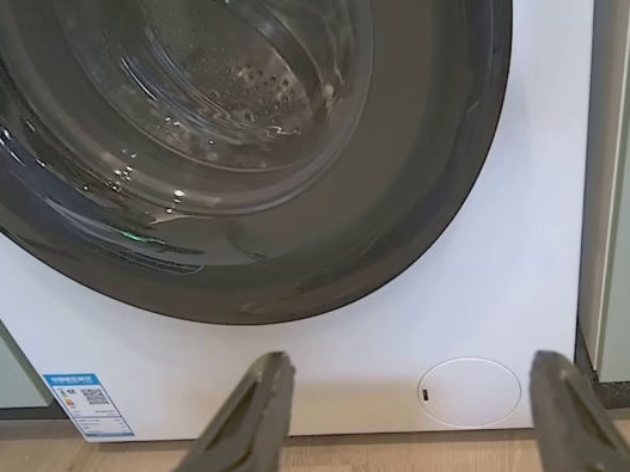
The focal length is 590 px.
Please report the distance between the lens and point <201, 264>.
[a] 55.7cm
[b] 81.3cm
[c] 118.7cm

a

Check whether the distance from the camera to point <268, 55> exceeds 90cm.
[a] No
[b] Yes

a

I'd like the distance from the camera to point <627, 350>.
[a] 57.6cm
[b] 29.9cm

a

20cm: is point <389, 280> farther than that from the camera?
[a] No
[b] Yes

b

